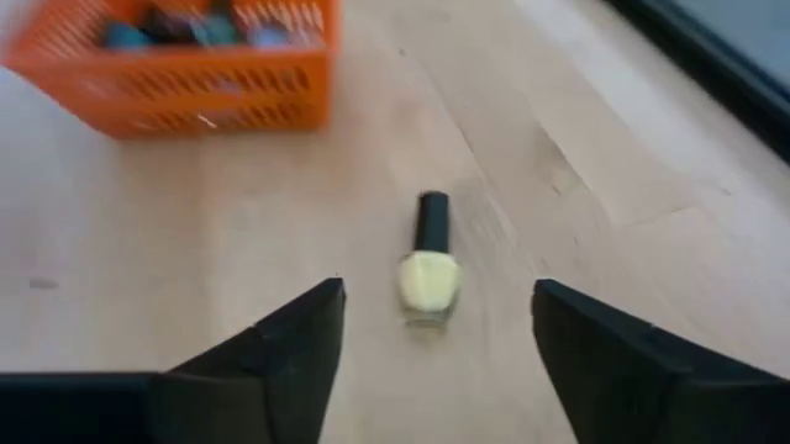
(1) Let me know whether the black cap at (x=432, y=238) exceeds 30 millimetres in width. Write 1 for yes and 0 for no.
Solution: 0
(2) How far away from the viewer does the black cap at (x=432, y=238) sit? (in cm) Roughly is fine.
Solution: 17
